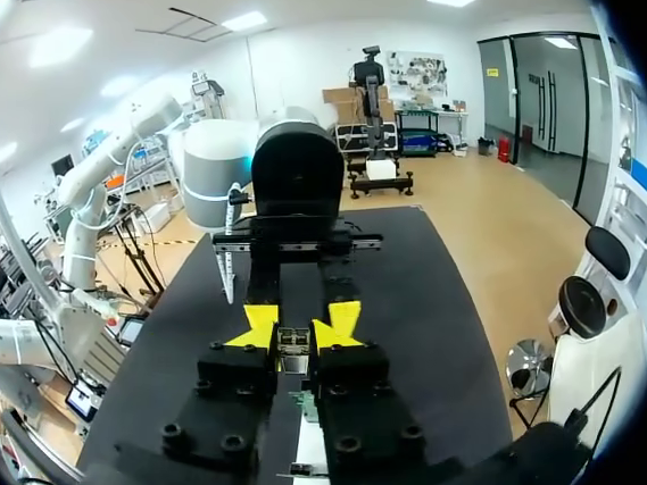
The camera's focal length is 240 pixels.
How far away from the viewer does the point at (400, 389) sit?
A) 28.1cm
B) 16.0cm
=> A) 28.1cm
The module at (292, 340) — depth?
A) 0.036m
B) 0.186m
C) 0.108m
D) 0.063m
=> C) 0.108m
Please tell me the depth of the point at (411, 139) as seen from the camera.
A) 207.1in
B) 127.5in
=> B) 127.5in
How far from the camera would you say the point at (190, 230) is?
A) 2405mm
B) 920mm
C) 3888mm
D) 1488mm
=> A) 2405mm
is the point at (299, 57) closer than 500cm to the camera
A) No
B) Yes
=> B) Yes
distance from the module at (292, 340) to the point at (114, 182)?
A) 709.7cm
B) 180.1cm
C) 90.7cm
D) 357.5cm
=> D) 357.5cm
